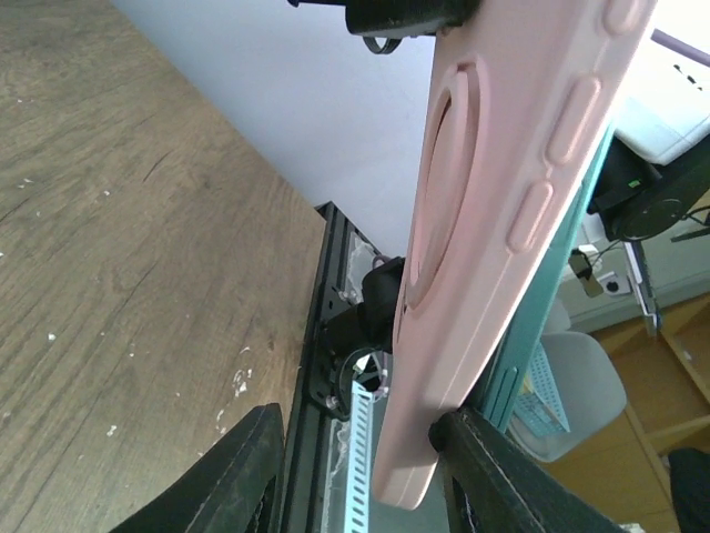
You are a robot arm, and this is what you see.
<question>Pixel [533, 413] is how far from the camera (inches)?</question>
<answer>about 41.1 in</answer>
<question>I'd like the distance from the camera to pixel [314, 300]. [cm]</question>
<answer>about 59.5 cm</answer>
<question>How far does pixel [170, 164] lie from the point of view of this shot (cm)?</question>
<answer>about 49.3 cm</answer>
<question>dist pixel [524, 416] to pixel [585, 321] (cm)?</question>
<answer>about 294.0 cm</answer>
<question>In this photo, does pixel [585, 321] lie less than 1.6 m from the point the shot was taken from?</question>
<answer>no</answer>
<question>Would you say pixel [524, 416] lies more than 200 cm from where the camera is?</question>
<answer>no</answer>
